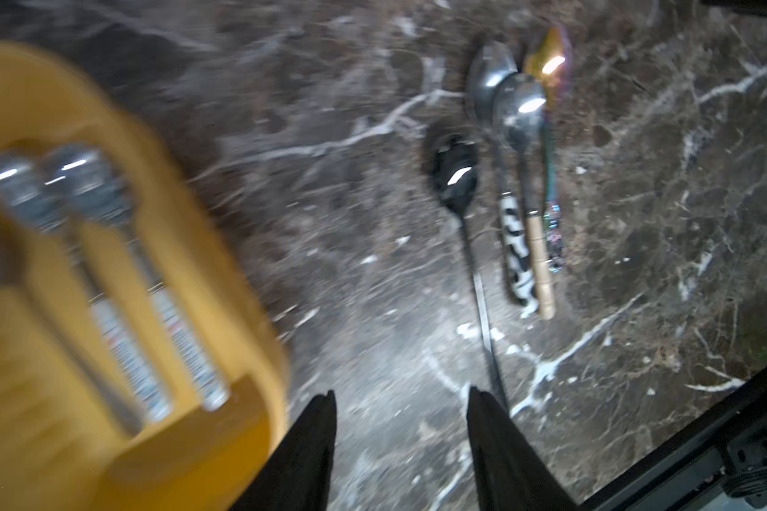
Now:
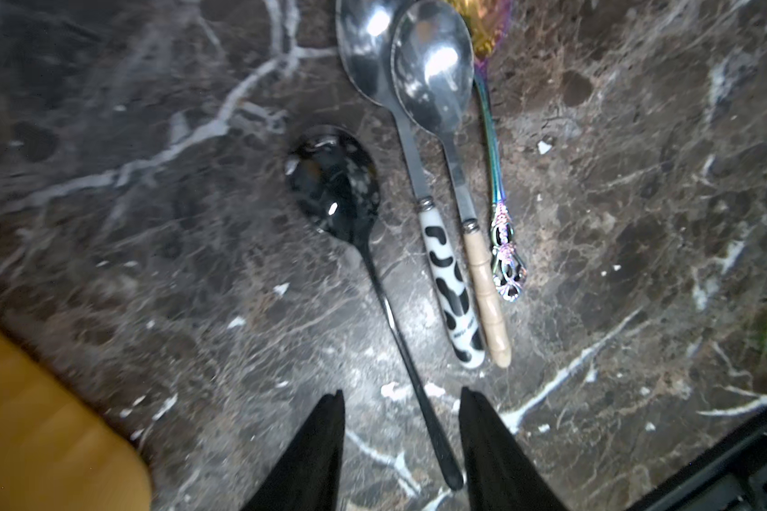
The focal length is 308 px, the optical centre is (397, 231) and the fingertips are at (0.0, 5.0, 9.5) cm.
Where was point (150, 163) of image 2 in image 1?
[339, 144]
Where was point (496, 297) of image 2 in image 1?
[546, 264]
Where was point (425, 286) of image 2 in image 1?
[497, 252]
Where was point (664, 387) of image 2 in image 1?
[660, 359]
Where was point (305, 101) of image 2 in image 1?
[439, 121]
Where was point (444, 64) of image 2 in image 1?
[529, 110]
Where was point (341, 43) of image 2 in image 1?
[468, 90]
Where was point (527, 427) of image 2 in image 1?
[560, 377]
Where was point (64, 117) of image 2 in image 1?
[295, 109]
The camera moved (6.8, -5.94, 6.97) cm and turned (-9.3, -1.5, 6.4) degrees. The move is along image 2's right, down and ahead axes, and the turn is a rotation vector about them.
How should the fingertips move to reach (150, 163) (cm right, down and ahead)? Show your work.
In image 1: (339, 144)
Lens distortion: small
Corrected for the turn = (339, 144) rotated by (9.3, 1.5, -6.4) degrees = (331, 95)
Disparity in x = 331 - 150 = 181 px
Pixels from centre = 331 - 397 = -66 px
Depth = (focal length * move right - pixels from centre * move ahead) / disparity = (308 * 6.8 - (-66) * 6.97) / 181 = (2094.4 - (-460.02)) / 181 = 2554.42 / 181 = 14.1 cm
Right of the camera ~ -11.3 cm
Down from the camera ~ -2.9 cm
From the fingertips = (right, down, depth) - fingertips = (-11.3, -2.9, 14.1) - (0.0, 5.0, 9.5) = (-11.3, -7.9, 4.6) cm
Between the fingers? no
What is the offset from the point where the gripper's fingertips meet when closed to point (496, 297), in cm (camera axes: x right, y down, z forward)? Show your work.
In image 1: (546, 264)
Lens distortion: small
Corrected for the turn = (546, 264) rotated by (9.3, 1.5, -6.4) degrees = (556, 197)
Disparity in y = 197 - 297 = -100 px
Pixels from centre = 197 - 231 = -34 px
Depth = (focal length * move down - pixels from centre * move ahead) / disparity = (308 * (-5.94) - (-34) * 6.97) / (-100) = (-1829.52 - (-236.98)) / (-100) = -1592.54 / (-100) = 15.9 cm
Right of the camera ~ 5.2 cm
Down from the camera ~ 3.2 cm
From the fingertips = (right, down, depth) - fingertips = (5.2, 3.2, 15.9) - (0.0, 5.0, 9.5) = (5.2, -1.8, 6.4) cm
Between the fingers? no
